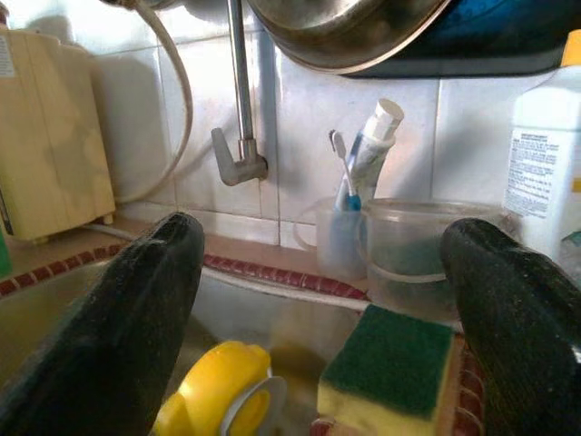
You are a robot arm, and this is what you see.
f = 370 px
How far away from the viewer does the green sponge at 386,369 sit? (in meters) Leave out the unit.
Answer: 0.23
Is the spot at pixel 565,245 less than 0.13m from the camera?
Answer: no
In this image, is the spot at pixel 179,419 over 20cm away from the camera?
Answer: yes
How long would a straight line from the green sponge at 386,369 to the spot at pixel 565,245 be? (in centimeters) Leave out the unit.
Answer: 16
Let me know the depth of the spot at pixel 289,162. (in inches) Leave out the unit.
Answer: 18
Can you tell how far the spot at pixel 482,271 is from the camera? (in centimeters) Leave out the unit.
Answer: 8
